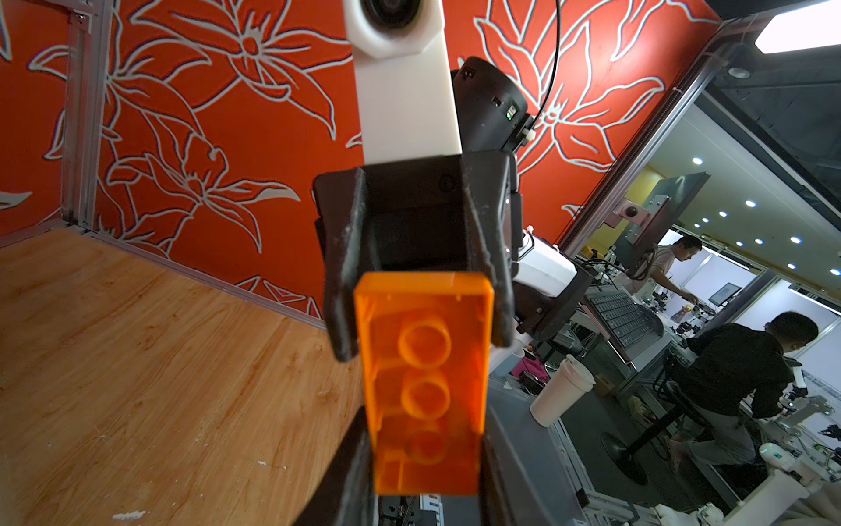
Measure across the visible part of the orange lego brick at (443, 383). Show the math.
Physical size ≈ 3.3 cm
Endpoints: (365, 383), (487, 383)
Apparent size = 487 − 365 = 122 px
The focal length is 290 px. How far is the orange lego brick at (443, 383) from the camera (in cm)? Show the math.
Depth = focal length × physical size / apparent size = 290 × 3.3 / 122 = 7.8 cm
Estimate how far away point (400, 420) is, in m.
0.08
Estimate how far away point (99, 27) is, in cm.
51.6
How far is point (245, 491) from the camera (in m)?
0.40
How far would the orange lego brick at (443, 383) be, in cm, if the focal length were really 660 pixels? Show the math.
Depth = focal length × physical size / apparent size = 660 × 3.3 / 122 = 17.9 cm
